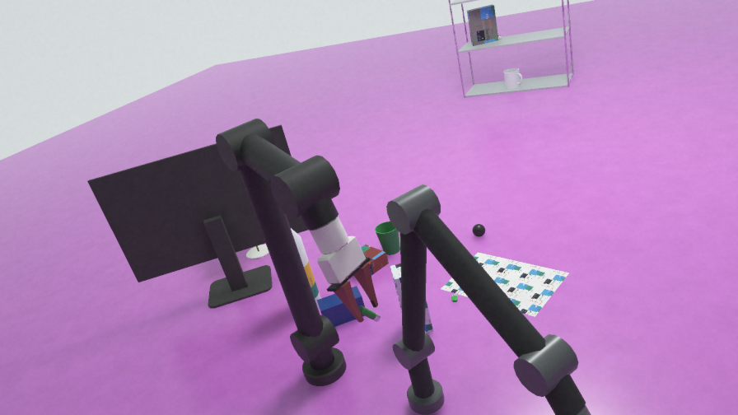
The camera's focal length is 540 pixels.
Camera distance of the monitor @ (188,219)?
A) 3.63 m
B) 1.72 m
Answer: B) 1.72 m
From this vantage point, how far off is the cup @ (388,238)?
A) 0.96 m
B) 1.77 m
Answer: B) 1.77 m
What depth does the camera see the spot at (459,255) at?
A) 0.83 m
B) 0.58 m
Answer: A) 0.83 m
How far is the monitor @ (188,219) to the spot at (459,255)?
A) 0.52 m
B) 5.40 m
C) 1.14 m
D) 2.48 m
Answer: C) 1.14 m
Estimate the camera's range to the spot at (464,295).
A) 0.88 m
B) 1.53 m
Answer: B) 1.53 m
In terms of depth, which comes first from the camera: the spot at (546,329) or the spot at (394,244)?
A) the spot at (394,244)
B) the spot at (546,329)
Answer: B) the spot at (546,329)
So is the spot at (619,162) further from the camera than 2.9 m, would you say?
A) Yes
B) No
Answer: B) No
